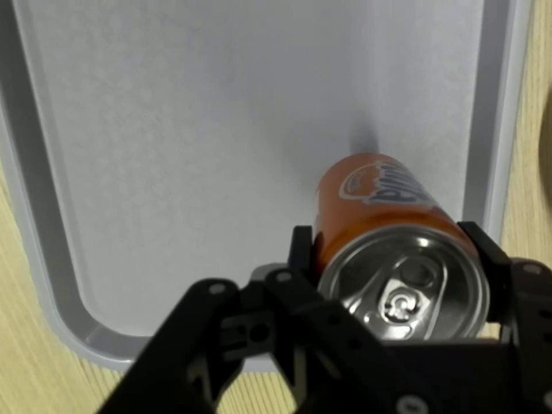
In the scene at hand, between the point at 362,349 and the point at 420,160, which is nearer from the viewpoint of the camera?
the point at 362,349

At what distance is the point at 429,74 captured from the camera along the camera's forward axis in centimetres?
23.8

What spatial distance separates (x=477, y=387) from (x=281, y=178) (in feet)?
0.66

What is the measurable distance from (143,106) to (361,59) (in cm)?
13.5

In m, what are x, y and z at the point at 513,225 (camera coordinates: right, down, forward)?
(0.157, 0.012, 0.266)

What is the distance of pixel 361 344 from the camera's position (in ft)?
0.27

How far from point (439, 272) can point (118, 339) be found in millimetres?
264

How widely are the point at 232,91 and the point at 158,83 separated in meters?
0.04

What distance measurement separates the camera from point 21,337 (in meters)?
0.34

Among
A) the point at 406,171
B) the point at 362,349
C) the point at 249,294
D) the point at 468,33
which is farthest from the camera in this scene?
the point at 468,33

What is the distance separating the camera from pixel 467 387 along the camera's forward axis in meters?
0.08

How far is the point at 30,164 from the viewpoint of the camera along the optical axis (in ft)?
0.90

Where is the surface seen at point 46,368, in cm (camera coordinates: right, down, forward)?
(-17.9, 12.7, 34.6)

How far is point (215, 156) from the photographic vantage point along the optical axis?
269 millimetres

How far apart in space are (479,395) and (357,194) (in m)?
0.09

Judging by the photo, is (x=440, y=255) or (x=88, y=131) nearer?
(x=440, y=255)

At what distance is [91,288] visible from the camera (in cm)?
31.4

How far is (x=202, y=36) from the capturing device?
246mm

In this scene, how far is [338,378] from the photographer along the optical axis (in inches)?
3.11

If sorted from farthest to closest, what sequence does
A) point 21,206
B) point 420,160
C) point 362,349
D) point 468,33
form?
point 21,206 → point 420,160 → point 468,33 → point 362,349

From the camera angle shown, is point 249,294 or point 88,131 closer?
point 249,294

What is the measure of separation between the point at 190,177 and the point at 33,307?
0.537 ft

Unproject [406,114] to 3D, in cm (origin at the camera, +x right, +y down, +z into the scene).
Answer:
(7.9, -5.6, 24.7)
